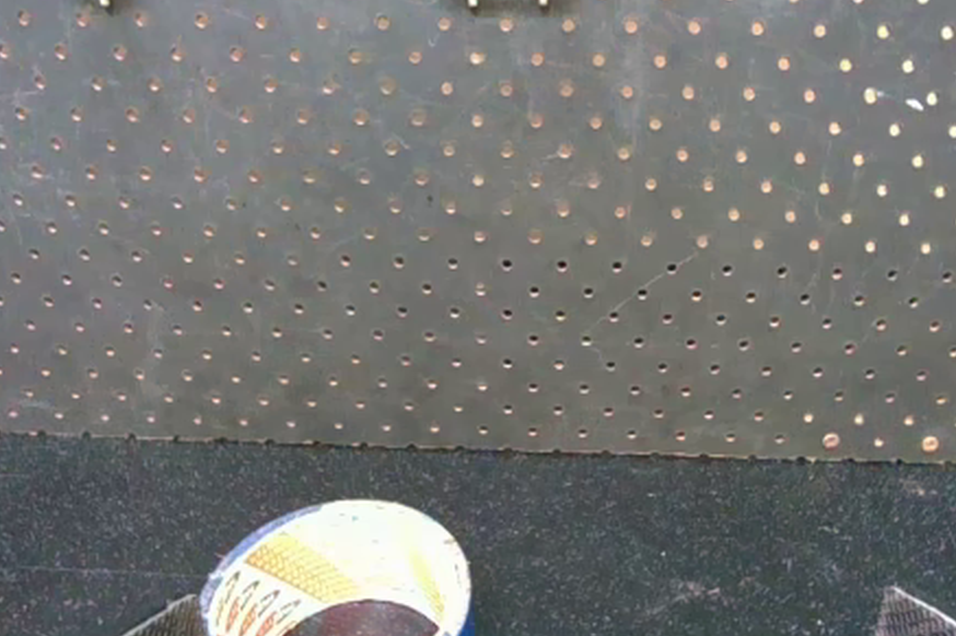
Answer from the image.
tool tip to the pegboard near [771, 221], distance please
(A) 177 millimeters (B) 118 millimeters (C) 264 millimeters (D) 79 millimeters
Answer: C
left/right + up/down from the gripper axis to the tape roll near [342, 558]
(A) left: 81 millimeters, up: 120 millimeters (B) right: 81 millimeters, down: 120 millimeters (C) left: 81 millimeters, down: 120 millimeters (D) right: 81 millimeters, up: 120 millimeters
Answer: C
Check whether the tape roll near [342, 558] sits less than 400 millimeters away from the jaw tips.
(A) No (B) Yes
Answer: B
